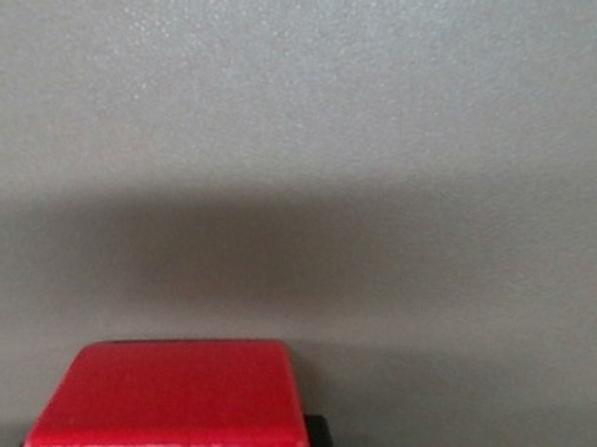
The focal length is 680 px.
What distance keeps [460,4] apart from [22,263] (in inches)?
4.60

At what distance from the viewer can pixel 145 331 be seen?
0.528 feet

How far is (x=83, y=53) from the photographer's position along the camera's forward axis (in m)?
0.150

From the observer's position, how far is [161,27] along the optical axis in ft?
0.494

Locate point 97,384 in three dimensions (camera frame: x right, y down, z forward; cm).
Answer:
(-4.0, 3.2, 13.4)

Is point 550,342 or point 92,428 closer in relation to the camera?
point 92,428

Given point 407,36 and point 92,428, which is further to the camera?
point 407,36

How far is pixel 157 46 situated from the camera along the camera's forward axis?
0.496 feet

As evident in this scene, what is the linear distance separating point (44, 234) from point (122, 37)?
0.163 ft

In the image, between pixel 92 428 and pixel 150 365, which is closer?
pixel 92 428

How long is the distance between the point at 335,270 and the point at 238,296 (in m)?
0.023

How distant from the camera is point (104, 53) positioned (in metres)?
0.151

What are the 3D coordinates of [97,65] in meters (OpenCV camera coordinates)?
(-0.046, -0.036, 0.151)

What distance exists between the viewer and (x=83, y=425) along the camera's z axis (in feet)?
0.386

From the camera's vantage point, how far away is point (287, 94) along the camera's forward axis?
154 mm

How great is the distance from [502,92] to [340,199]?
4.3 centimetres

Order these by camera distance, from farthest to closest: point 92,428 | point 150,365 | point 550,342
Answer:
point 550,342, point 150,365, point 92,428

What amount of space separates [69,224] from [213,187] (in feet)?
0.116

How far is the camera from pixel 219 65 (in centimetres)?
15.2

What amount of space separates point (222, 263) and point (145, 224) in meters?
0.020

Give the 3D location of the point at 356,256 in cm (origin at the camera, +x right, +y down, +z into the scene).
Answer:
(1.3, 0.7, 16.0)

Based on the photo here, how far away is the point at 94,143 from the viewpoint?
6.05 inches

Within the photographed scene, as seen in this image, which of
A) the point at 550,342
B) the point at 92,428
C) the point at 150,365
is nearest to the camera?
the point at 92,428
